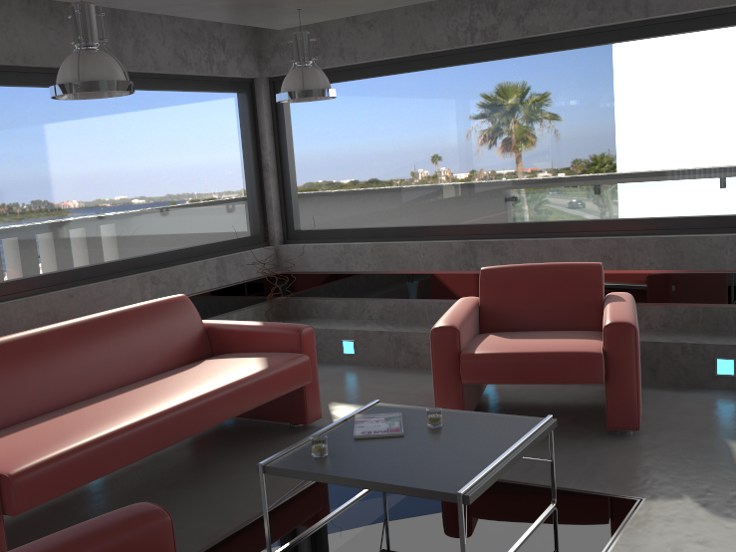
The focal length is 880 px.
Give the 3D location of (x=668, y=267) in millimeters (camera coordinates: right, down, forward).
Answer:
(2104, -58, 6294)

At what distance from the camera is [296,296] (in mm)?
7963

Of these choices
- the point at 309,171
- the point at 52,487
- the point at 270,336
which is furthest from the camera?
the point at 309,171

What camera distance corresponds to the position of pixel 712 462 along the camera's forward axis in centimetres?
458

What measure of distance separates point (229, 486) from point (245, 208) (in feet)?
11.8

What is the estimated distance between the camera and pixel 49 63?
229 inches

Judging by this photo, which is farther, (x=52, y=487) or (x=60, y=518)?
(x=60, y=518)

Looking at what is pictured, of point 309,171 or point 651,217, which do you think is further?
point 309,171

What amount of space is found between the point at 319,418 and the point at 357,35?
329cm

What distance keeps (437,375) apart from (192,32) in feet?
11.7

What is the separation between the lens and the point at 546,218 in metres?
6.88

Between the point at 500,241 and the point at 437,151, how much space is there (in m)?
0.95

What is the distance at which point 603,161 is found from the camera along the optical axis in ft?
21.7

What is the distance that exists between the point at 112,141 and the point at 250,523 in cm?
343

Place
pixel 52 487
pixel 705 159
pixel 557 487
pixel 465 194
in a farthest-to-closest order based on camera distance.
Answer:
pixel 465 194 > pixel 705 159 > pixel 557 487 > pixel 52 487

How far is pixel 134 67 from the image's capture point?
648 cm

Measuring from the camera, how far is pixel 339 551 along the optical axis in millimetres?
3834

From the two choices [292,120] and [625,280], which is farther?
[292,120]

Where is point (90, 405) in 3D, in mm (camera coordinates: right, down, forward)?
(-1483, 688, 4643)

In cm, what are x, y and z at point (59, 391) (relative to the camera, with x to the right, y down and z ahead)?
(-170, 63, 477)

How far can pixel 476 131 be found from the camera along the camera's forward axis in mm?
7059

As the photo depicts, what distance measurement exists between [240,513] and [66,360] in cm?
138

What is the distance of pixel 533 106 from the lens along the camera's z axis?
6797 millimetres
